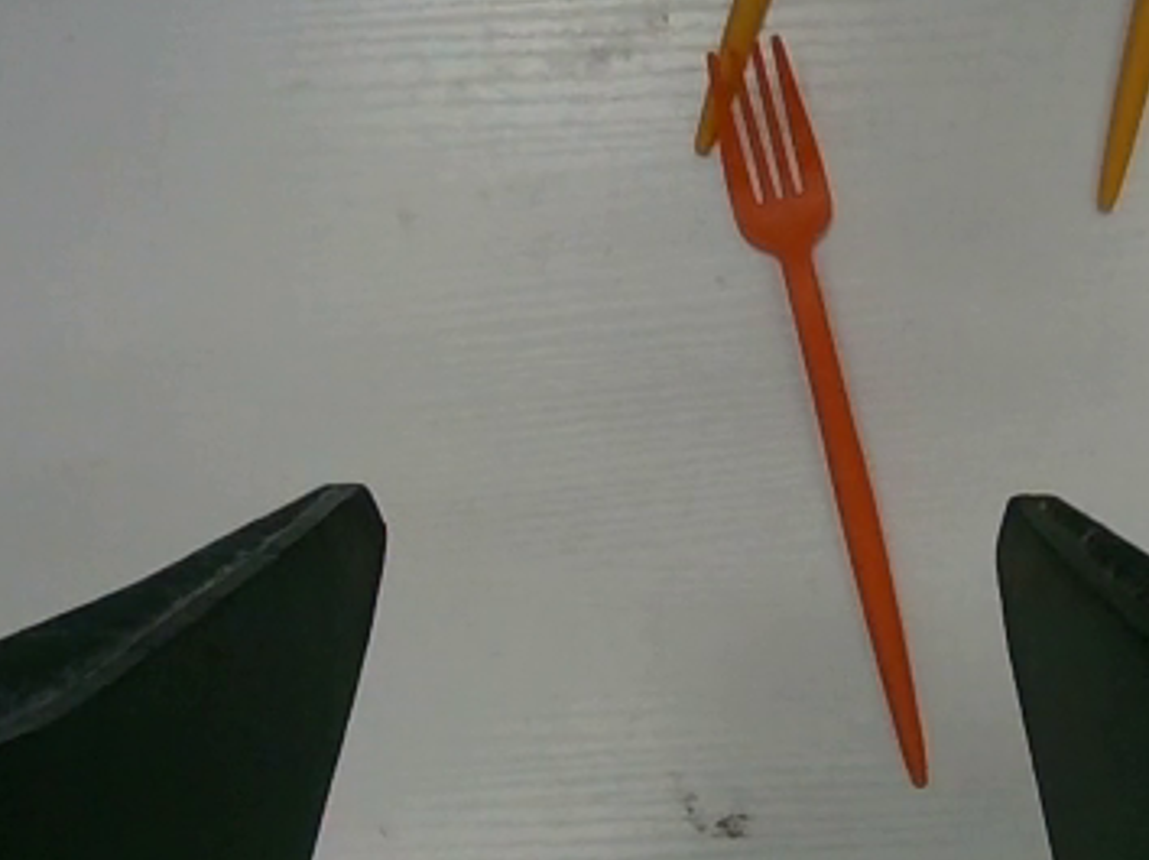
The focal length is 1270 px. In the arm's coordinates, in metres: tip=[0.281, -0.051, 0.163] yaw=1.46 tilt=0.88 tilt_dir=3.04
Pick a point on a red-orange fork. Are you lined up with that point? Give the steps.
Red-orange fork: at (813, 339)
Where the gripper would land, going straight down: (718, 446)
Error right in the picture ≈ 0.021 m
Error up in the picture ≈ 0.025 m
Picture right, in the arm's axes = (cos(yaw), sin(yaw)) = (cos(1.46), sin(1.46)) = (0.111, 0.994)
Picture up, in the arm's axes = (-sin(yaw), cos(yaw)) = (-0.994, 0.111)
Move = error right × picture right + error up × picture up = 0.021 × (0.111, 0.994) + 0.025 × (-0.994, 0.111) = (-0.023, 0.024) m
New position = tip + move = (0.281, -0.051) + (-0.023, 0.024) = (0.258, -0.027) m
Distance to move = √((-0.023)² + 0.024²) = 0.033 m
Lined up (within 0.02 m)? 0.033 ≥ 0.02, so no
